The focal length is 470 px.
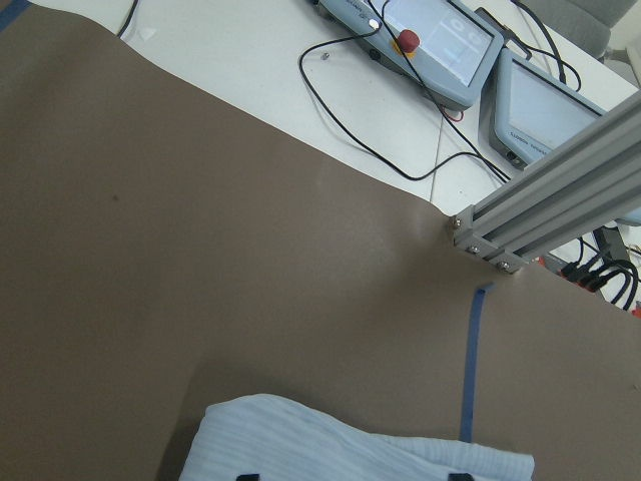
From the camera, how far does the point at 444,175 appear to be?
60.0cm

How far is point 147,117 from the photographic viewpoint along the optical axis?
326 mm

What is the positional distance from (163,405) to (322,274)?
0.441ft

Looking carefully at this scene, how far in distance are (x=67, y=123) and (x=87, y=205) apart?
6.1 centimetres

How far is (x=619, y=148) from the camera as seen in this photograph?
0.28 meters

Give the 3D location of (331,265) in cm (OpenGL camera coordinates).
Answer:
(0.7, -1.6, -33.9)

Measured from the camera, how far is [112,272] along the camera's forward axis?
0.27m

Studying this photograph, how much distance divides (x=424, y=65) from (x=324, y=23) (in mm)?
146

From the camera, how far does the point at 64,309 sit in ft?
0.83

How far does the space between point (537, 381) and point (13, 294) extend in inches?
14.63

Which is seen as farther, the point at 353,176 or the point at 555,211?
the point at 353,176

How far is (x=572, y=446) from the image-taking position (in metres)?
0.36

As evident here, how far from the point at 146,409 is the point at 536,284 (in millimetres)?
342

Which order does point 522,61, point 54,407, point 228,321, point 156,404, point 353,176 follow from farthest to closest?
point 522,61, point 353,176, point 228,321, point 156,404, point 54,407

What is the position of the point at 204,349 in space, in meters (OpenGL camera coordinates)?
(-0.069, -0.063, -0.275)

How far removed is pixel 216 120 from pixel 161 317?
15.7 centimetres

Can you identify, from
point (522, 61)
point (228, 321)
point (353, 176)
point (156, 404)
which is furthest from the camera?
point (522, 61)

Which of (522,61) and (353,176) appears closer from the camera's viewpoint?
(353,176)

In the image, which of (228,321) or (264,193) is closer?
(228,321)

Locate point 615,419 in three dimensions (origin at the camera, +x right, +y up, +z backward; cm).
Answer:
(25.2, -15.1, -39.6)

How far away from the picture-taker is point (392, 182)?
0.56 m

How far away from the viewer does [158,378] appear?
25.8 cm

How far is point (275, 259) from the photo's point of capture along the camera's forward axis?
12.66 inches
